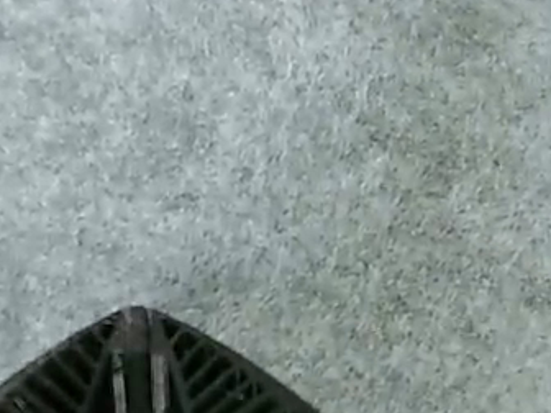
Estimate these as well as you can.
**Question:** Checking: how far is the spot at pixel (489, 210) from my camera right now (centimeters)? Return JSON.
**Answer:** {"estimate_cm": 15.7}

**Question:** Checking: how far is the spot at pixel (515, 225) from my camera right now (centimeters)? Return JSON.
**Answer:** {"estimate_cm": 15.9}

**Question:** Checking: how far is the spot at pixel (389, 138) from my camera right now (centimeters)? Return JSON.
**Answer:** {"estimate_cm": 15.1}

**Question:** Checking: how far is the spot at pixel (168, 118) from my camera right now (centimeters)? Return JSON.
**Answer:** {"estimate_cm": 13.8}

